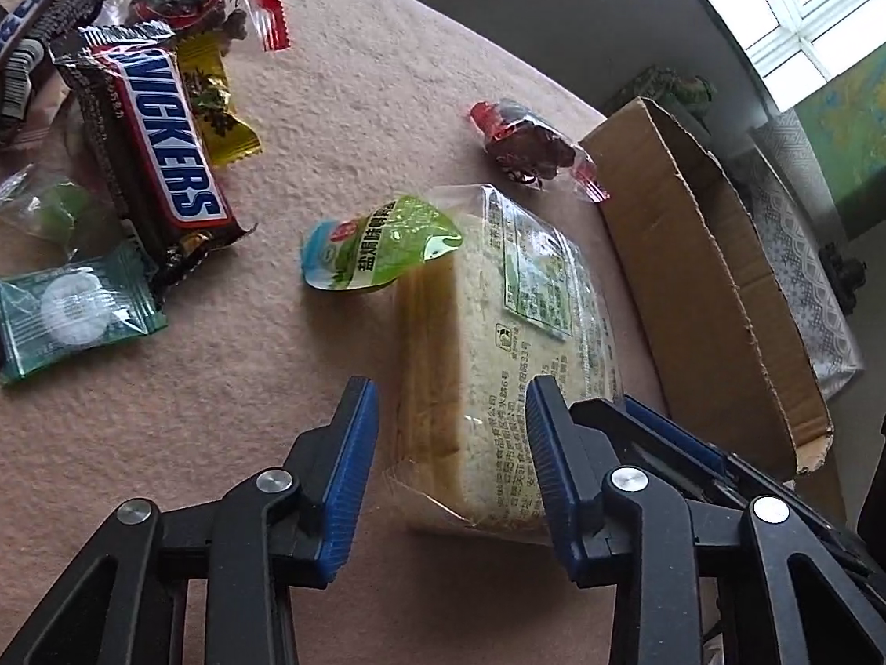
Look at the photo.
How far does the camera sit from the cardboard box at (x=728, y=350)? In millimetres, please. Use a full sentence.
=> Measured from the camera, the cardboard box at (x=728, y=350) is 212 mm away.
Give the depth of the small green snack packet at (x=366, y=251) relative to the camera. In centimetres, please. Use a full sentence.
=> The distance between the lens and the small green snack packet at (x=366, y=251) is 13.8 cm.
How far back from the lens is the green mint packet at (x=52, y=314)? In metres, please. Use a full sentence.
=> The distance from the camera to the green mint packet at (x=52, y=314) is 0.082 m.
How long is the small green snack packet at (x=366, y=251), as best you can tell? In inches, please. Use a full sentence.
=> The longest measurement of the small green snack packet at (x=366, y=251) is around 1.9 in.
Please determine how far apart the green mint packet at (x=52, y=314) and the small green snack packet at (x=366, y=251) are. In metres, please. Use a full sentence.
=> The vector from the green mint packet at (x=52, y=314) to the small green snack packet at (x=366, y=251) has a length of 0.089 m.
